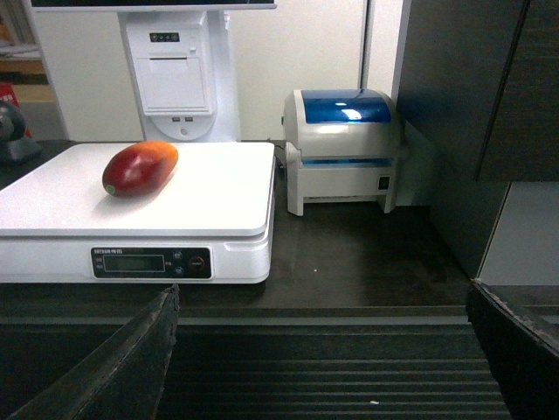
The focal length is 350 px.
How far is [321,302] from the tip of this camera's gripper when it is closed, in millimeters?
315

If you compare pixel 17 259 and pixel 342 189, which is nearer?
pixel 17 259

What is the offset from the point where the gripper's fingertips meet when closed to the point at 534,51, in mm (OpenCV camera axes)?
(165, -140, 149)

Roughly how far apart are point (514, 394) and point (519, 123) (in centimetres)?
25.8

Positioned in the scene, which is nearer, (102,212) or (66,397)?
(66,397)

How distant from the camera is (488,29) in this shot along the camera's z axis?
27.7 centimetres

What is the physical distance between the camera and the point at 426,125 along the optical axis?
1.409ft

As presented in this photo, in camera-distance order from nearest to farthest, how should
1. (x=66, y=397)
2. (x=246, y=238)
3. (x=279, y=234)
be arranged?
(x=66, y=397)
(x=246, y=238)
(x=279, y=234)

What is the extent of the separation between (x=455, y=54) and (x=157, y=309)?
35.2cm

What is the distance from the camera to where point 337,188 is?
0.535m

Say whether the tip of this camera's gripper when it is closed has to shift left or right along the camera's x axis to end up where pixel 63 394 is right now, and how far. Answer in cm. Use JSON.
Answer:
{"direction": "left", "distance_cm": 5.0}

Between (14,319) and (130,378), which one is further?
(14,319)

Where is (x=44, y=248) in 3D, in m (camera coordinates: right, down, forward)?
(-0.259, 0.034, 0.379)

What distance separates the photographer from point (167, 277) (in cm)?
38.6

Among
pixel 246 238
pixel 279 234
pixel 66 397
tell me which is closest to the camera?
pixel 66 397

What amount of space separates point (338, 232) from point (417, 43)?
272mm

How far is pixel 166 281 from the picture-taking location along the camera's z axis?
0.388m

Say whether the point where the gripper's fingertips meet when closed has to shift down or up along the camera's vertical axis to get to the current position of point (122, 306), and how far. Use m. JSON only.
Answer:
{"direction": "down", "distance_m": 0.074}

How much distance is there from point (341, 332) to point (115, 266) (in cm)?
26.1

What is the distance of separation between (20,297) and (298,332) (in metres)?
0.317

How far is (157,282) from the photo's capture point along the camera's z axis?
1.278 ft

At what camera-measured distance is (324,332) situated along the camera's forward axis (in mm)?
408

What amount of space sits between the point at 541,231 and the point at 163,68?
58.0 cm

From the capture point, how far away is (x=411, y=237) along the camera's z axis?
1.669 feet

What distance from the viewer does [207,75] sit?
598 millimetres

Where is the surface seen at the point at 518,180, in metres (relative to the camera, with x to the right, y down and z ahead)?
(0.197, -0.031, 0.301)

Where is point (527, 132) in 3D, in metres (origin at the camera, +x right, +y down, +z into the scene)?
(0.189, -0.067, 0.278)
